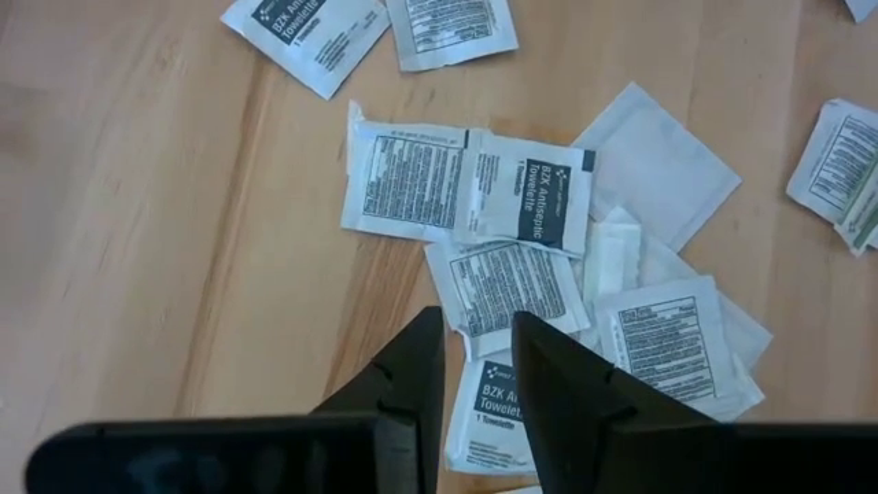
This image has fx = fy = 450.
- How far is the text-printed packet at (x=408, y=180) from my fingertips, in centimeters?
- 9.3 cm
